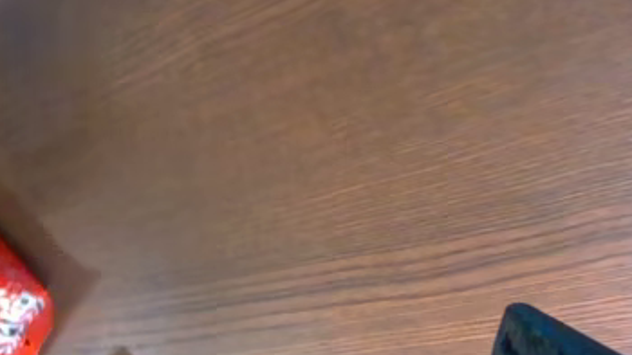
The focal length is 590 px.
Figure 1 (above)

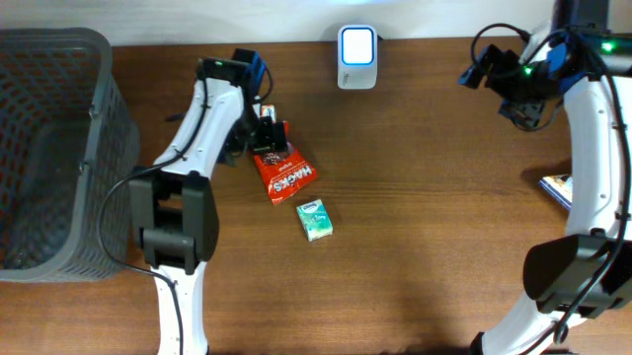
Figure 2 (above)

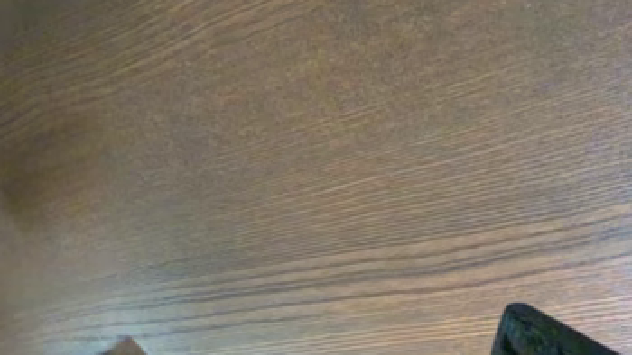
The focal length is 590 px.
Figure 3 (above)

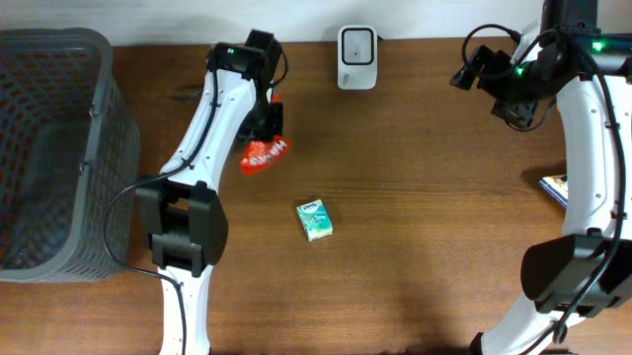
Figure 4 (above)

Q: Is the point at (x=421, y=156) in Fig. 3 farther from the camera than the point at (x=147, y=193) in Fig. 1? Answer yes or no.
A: no
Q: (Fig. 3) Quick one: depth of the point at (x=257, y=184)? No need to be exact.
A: 36 centimeters
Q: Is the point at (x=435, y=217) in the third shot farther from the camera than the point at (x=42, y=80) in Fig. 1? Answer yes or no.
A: no
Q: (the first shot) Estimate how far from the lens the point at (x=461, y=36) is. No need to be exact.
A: 30 centimeters
